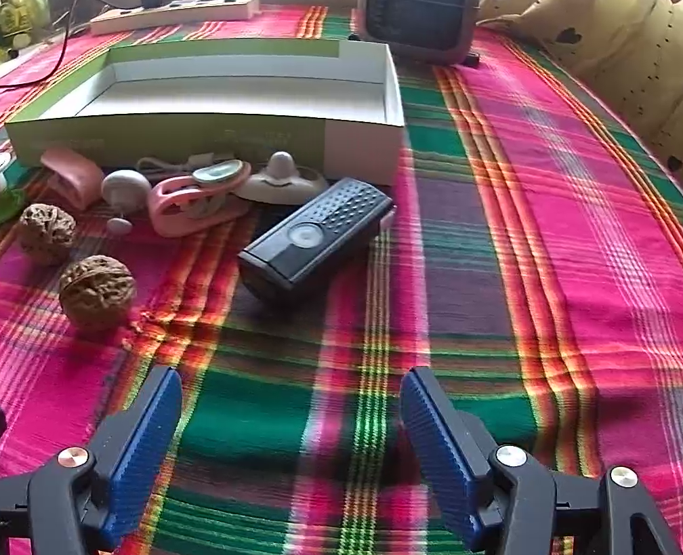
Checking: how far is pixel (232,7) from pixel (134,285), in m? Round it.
0.49 meters
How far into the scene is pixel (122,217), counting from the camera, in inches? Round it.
7 inches
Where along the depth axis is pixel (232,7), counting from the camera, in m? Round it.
0.46 meters
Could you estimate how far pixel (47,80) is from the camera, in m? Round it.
0.33 meters
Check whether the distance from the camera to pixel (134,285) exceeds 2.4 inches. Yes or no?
Yes
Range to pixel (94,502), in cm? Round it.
6 centimeters
